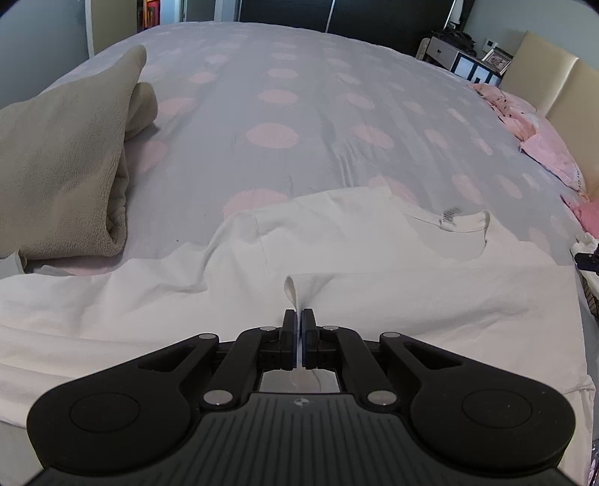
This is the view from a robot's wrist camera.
* **dist the spotted bedcover near (300, 112) to point (122, 53):** 694 millimeters.
* **viewer distance to point (249, 14):** 1470 millimeters.
